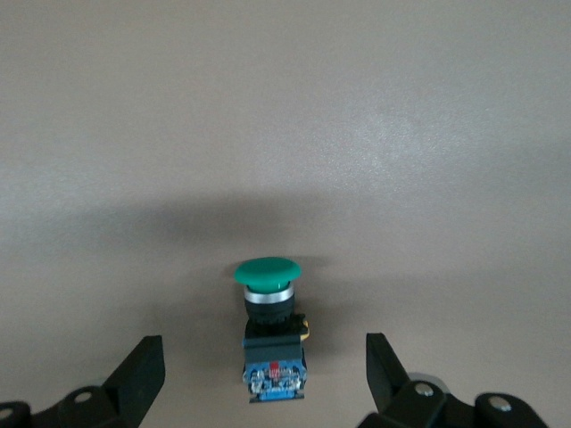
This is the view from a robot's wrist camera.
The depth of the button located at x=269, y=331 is 201 millimetres.
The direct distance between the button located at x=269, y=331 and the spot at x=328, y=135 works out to 122 millimetres.
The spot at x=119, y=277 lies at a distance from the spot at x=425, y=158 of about 207 millimetres.
